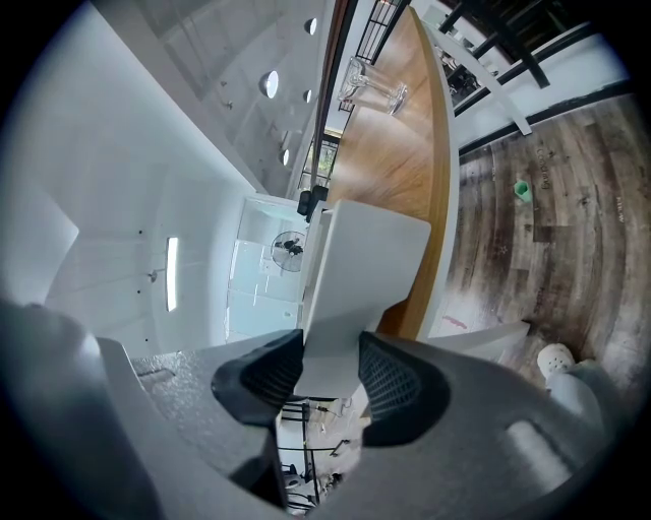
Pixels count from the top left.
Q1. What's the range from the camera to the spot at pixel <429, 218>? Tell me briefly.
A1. About 0.11 meters.

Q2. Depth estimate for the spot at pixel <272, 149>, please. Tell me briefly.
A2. About 5.24 meters.

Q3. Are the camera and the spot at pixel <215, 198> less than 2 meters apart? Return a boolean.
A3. False

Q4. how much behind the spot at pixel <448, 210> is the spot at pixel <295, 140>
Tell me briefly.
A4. by 5.09 meters

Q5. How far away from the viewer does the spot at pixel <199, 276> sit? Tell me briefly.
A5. Approximately 2.89 meters.

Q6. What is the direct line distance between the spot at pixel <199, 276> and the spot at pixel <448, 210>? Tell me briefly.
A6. 4.12 meters

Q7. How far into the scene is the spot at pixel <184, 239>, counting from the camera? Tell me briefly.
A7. The spot at pixel <184, 239> sits about 2.47 meters away.

